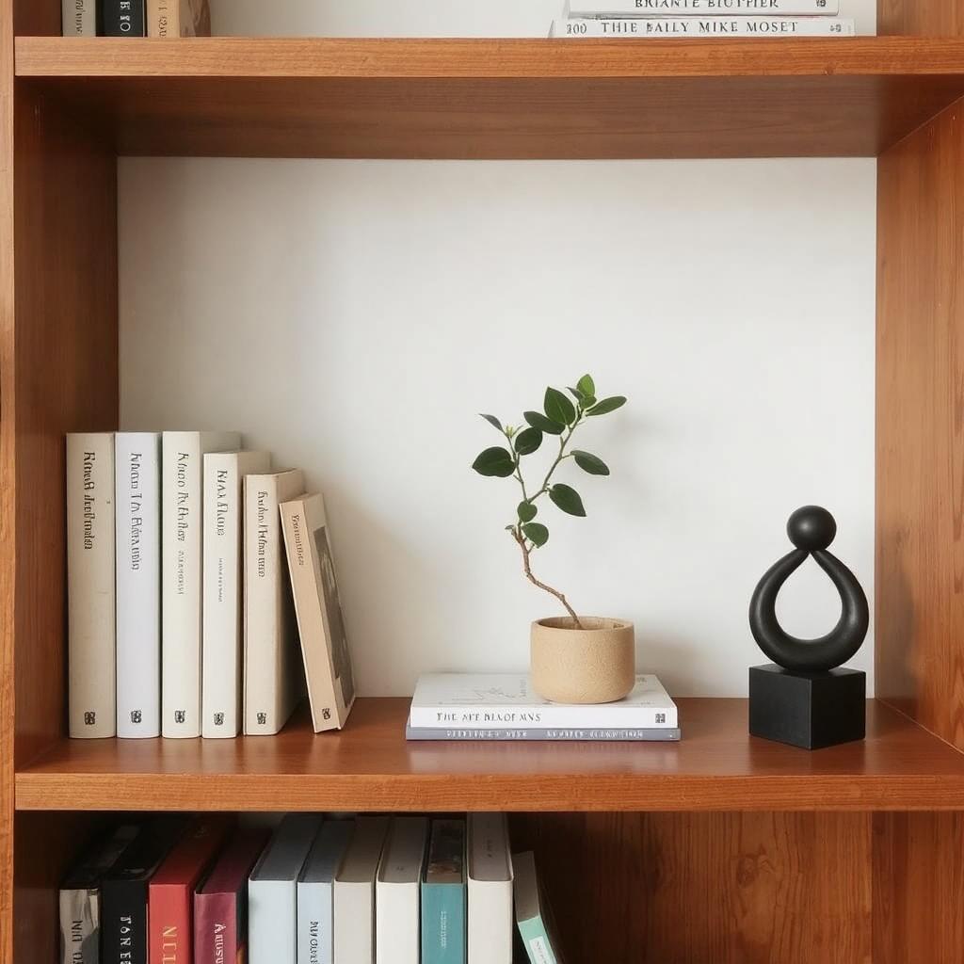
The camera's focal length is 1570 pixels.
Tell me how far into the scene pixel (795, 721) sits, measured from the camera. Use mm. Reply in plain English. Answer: The scene depth at pixel (795, 721) is 1179 millimeters.
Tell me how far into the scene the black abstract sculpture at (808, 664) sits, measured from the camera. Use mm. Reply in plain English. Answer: The scene depth at the black abstract sculpture at (808, 664) is 1195 millimeters.
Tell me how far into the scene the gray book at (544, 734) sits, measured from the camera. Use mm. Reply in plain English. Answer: The scene depth at the gray book at (544, 734) is 1192 millimeters.
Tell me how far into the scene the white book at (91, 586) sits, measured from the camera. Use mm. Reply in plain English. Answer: The scene depth at the white book at (91, 586) is 1185 millimeters.
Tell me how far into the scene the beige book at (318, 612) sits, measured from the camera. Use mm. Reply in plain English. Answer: The scene depth at the beige book at (318, 612) is 1206 millimeters.
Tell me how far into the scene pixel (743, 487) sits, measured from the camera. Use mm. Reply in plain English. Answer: The scene depth at pixel (743, 487) is 1346 millimeters.
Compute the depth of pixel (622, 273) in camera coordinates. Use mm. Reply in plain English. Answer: Along the camera's viewing axis, pixel (622, 273) is 1342 millimeters out.
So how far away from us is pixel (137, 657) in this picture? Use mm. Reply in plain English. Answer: Seen from the camera, pixel (137, 657) lies at a depth of 1193 millimeters.
